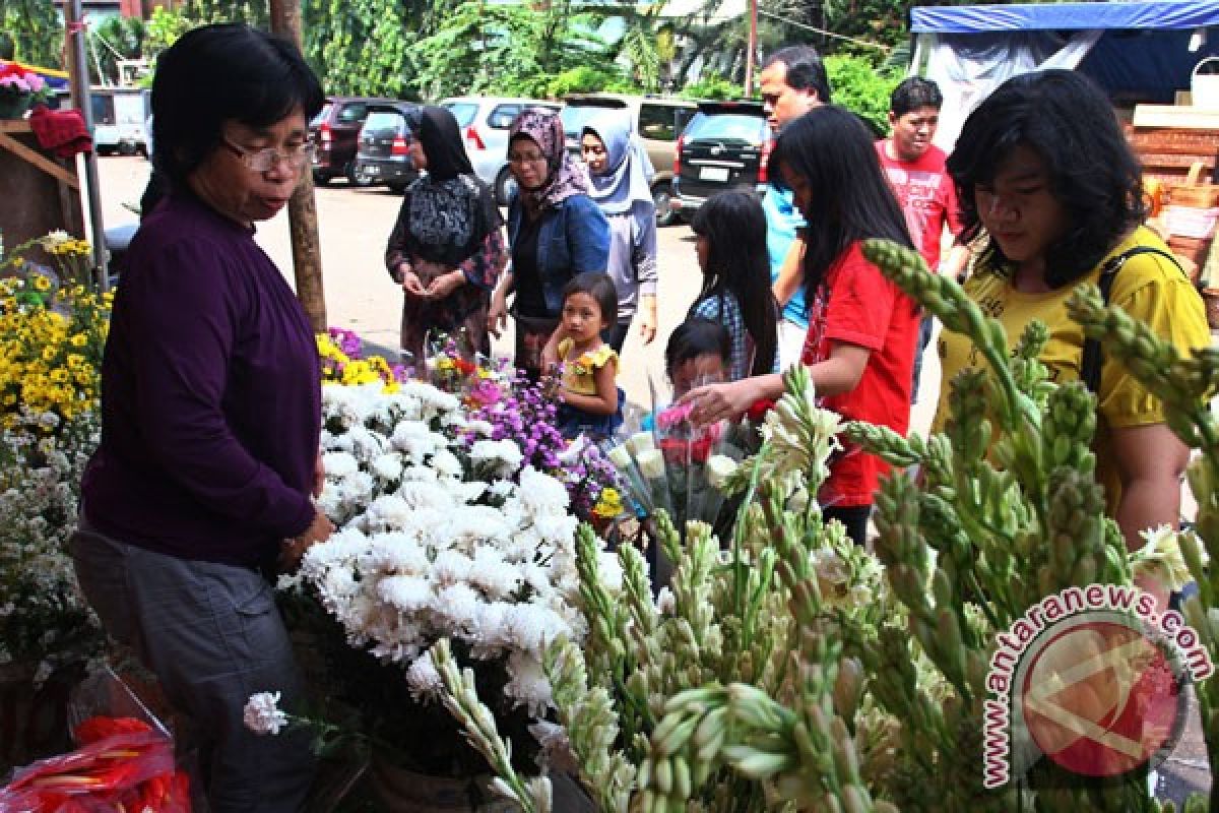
Q: Give the 3D distance separating the woman in yellow shirt near (1060, 246) and the spot at pixel (280, 458). (in m) Reply in plain English.
A: The segment joining the woman in yellow shirt near (1060, 246) and the spot at pixel (280, 458) has a length of 1.24 metres.
Q: Give the 3D distance separating the girl in red shirt near (839, 303) and the spot at pixel (1115, 680). (in m) Reply in plain English.
A: The segment joining the girl in red shirt near (839, 303) and the spot at pixel (1115, 680) has a length of 1.66 metres.
Q: Give the 3D distance separating the spot at pixel (1073, 512) and the eyeglasses near (272, 157). (in m) Reply in plain English.
A: The segment joining the spot at pixel (1073, 512) and the eyeglasses near (272, 157) has a length of 1.50 metres.
Q: Which is the far one, the girl in red shirt near (839, 303) or the eyeglasses near (272, 157)? Reply in plain English.
A: Of the pair the girl in red shirt near (839, 303) and the eyeglasses near (272, 157), the one farther out is the girl in red shirt.
Q: Range to the woman in yellow shirt near (1060, 246)? (in m) Reply in plain English.
A: From the lens, the woman in yellow shirt near (1060, 246) is about 2.53 metres away.
Q: Work out how far the spot at pixel (116, 400) is from the camera's viewpoint. (in m) Reply in plain English.
A: The distance from the camera to the spot at pixel (116, 400) is 2.55 metres.
Q: The spot at pixel (280, 458) vs the spot at pixel (1073, 512), which is nearer the lens? Reply in plain English.
A: In the depth comparison of the spot at pixel (280, 458) and the spot at pixel (1073, 512), the closer one is the spot at pixel (1073, 512).
Q: what is distance of the spot at pixel (1115, 680) to the camera
(in m) Reply in plain English.
A: The distance from the camera to the spot at pixel (1115, 680) is 1.59 metres.
